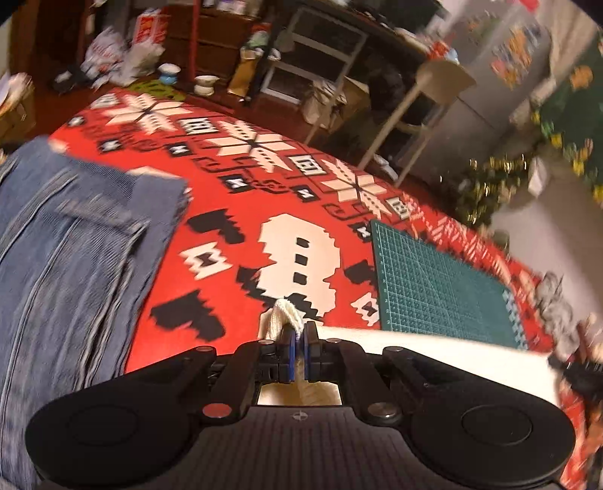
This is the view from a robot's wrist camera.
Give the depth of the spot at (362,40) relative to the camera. around 1254 mm
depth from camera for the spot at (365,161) around 995 mm
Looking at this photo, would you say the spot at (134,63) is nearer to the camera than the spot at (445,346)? no
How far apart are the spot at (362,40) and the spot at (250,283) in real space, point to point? around 1767 mm
